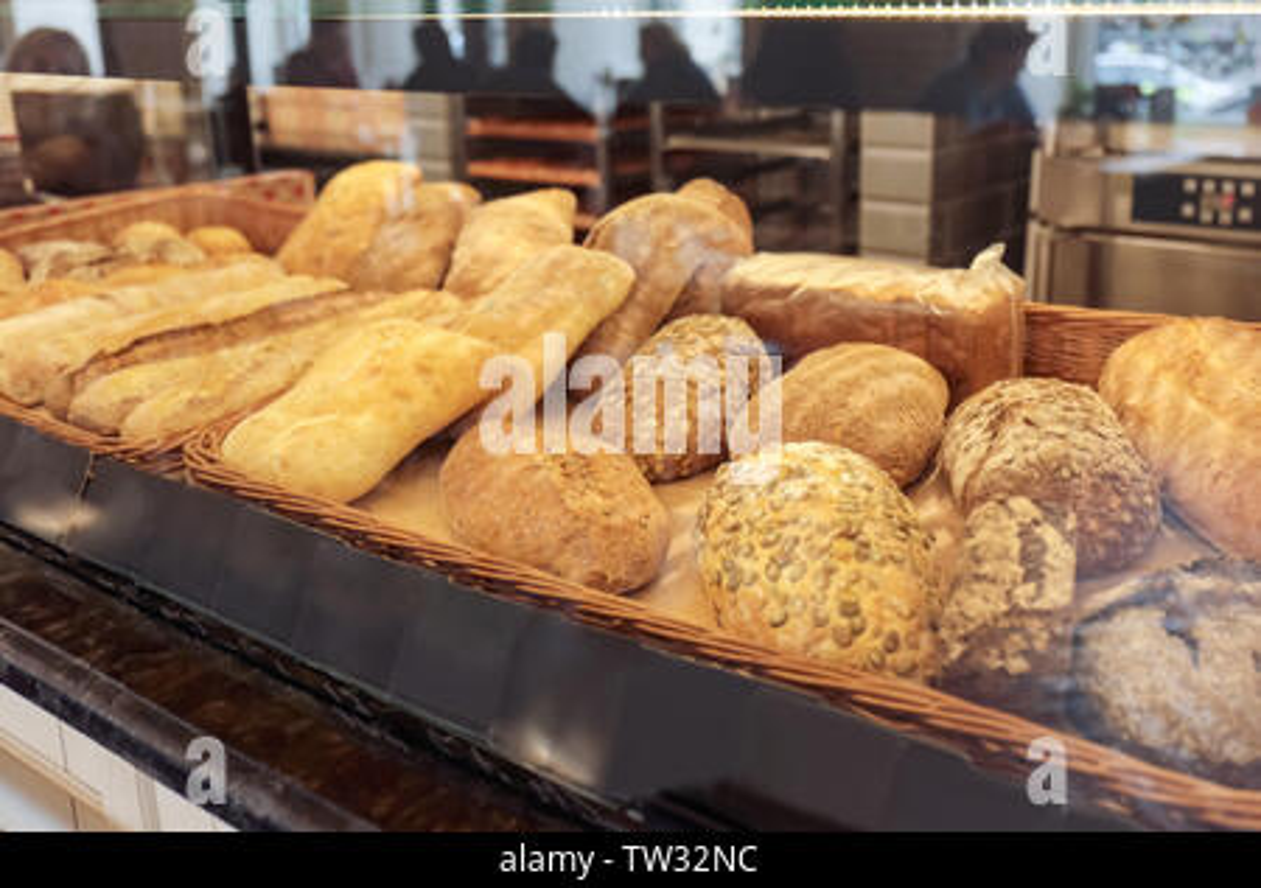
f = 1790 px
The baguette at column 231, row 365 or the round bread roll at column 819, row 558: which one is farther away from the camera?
The baguette
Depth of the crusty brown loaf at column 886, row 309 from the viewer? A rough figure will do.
Around 139 cm
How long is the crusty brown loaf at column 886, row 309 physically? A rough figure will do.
Around 23 cm
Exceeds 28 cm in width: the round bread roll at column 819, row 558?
Nope
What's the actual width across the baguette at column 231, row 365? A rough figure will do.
Around 7 cm
